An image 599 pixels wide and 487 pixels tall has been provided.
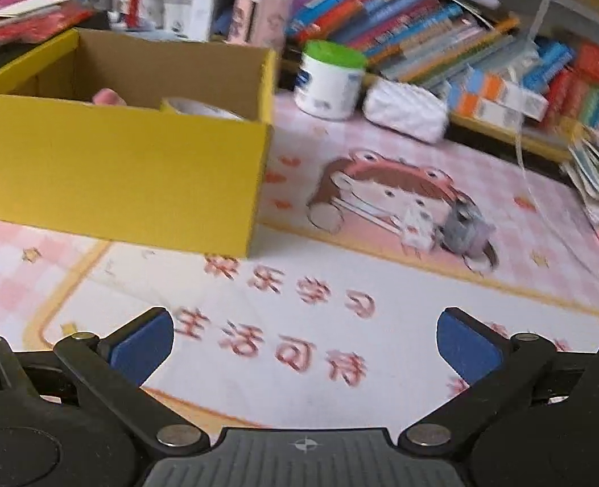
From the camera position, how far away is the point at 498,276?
39.5 centimetres

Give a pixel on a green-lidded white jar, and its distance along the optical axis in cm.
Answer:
[329, 80], 56.7 cm

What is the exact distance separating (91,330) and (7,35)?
60.7cm

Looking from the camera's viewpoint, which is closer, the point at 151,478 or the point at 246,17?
the point at 151,478

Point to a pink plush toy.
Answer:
(108, 97)

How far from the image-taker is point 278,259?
352mm

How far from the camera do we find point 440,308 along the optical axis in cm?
34.4

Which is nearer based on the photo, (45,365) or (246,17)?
(45,365)

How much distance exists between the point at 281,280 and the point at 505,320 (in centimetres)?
20.3

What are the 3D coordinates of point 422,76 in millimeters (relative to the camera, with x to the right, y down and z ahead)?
(219, -293, 691)

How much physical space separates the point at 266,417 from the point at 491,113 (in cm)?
63.0

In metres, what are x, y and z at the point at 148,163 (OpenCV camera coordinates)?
(-0.105, -0.054, 0.279)

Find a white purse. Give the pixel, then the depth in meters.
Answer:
(403, 108), 0.591 meters

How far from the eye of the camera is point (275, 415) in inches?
9.52

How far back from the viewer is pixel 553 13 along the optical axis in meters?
0.654

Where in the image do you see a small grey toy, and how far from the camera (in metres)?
(463, 228), 0.389 metres

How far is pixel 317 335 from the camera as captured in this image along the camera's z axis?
29.8 cm

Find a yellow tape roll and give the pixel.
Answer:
[198,108]

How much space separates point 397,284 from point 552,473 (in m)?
0.316

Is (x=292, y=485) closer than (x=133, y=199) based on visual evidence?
Yes

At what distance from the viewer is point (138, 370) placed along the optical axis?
0.106 m

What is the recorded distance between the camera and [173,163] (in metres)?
0.280
